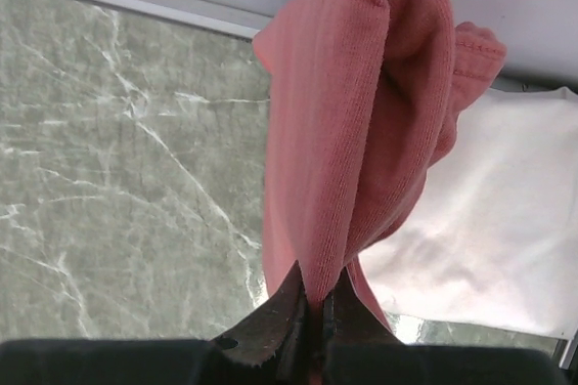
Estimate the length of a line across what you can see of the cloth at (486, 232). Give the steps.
True size ≈ 21.0 cm
Edge pixels: (460, 321), (527, 93)
Apparent size = √((527 - 460)² + (321 - 93)²) = 238 px
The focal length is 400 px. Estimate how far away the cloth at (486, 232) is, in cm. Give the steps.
Depth = focal length × true size / apparent size = 400 × 21.0 / 238 = 35.3 cm
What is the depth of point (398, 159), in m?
0.130
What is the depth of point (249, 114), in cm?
37.1
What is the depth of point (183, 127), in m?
0.375
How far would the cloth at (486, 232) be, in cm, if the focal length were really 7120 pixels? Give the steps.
Depth = focal length × true size / apparent size = 7120 × 21.0 / 238 = 628.2 cm
